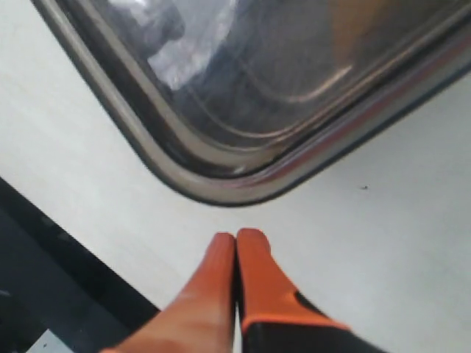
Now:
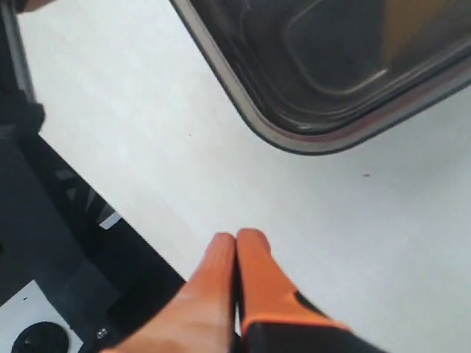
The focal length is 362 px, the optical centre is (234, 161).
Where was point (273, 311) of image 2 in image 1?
on the gripper
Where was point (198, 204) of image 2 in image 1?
[179, 242]
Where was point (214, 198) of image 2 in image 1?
[194, 234]
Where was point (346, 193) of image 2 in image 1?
[344, 212]
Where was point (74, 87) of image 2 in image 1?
[31, 127]
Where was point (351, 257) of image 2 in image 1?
[363, 290]
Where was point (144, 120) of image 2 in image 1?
[106, 154]
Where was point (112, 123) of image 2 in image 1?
[75, 162]
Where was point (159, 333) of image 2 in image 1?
on the gripper
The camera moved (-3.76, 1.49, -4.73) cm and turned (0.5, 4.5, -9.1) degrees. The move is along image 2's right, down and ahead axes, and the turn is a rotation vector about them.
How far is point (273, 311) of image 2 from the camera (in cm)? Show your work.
Match in image 1: it moves with the camera, so can't triangulate
Depth: about 7.2 cm
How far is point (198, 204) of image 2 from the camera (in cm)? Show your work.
Match in image 1: (179, 242)
Lens distortion: small
With the camera's turn undone = (179, 242) rotated by (-0.5, -4.5, 9.1) degrees = (137, 234)
Shift in x = 137 - 198 = -61 px
Pixels from centre = 137 - 234 = -97 px
Depth = (focal length * move right - pixels from centre * move ahead) / shift = (362 * (-3.76) - (-97) * (-4.73)) / (-61) = (-1361.12 - 458.81) / (-61) = -1819.93 / (-61) = 29.8 cm
